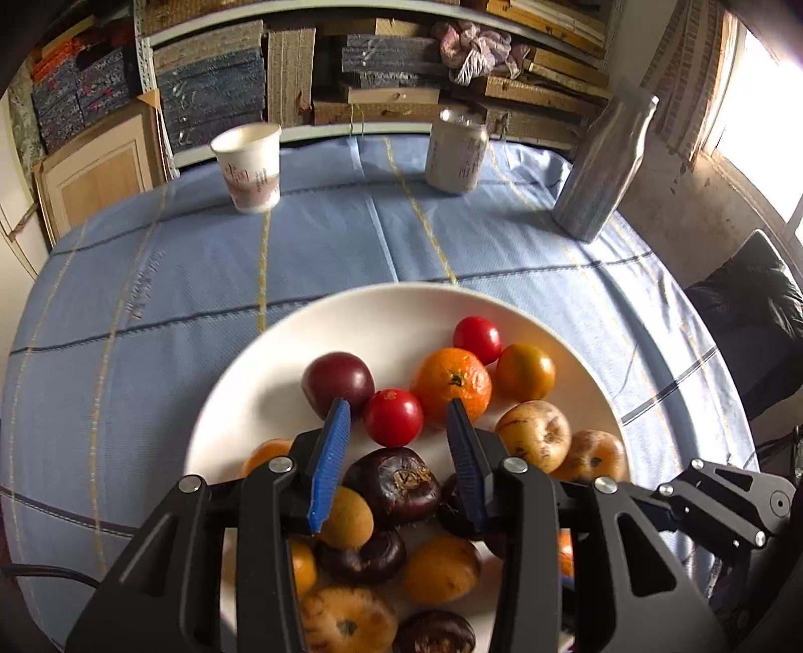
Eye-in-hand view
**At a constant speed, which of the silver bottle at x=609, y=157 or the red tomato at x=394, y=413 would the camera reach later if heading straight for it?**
the silver bottle

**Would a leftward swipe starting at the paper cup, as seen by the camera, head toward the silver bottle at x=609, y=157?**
no

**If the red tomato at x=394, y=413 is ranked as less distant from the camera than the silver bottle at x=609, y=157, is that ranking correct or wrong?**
correct

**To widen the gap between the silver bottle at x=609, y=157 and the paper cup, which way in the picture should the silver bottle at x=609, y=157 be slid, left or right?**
right

